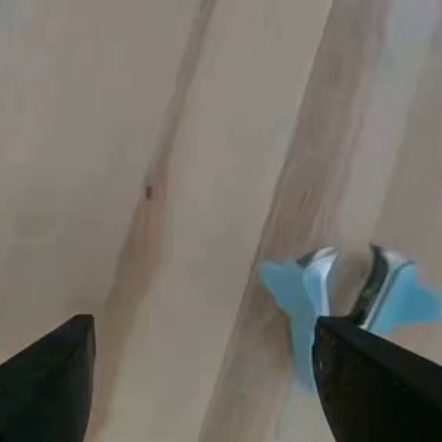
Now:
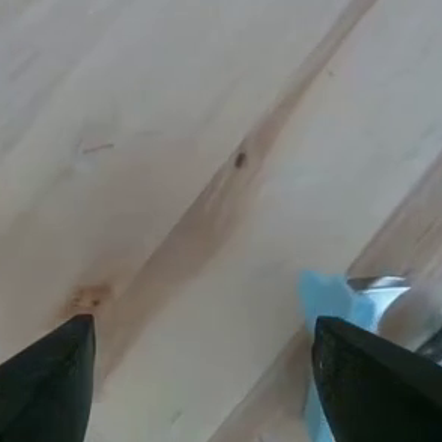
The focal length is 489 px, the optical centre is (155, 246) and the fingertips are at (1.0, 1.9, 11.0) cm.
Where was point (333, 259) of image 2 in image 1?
[247, 239]
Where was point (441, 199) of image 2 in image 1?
[305, 166]
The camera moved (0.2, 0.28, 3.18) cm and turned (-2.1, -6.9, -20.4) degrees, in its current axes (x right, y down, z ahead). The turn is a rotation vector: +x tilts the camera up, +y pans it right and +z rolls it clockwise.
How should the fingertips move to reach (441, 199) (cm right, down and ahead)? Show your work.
Same point in image 1: (305, 166)
Lens distortion: small
With the camera's turn undone = (305, 166) rotated by (2.1, 6.9, 20.4) degrees = (395, 215)
Disparity in x = 395 - 441 = -46 px
Pixels from centre = 395 - 155 = 240 px
Depth = (focal length * move right - pixels from centre * move ahead) / disparity = (489 * 0.2 - 240 * 3.18) / (-46) = (97.8 - 763.2) / (-46) = -665.4 / (-46) = 14.5 cm
Right of the camera = (x - centre x) * depth / focal length = (441 - 155) * 14.5 / 489 = 8.5 cm
Down from the camera = (y - centre y) * depth / focal length = (199 - 246) * 14.5 / 489 = -1.4 cm
From the fingertips = (right, down, depth) - fingertips = (8.5, -1.4, 14.5) - (1.0, 1.9, 11.0) = (7.5, -3.3, 3.5) cm
Between the fingers? no
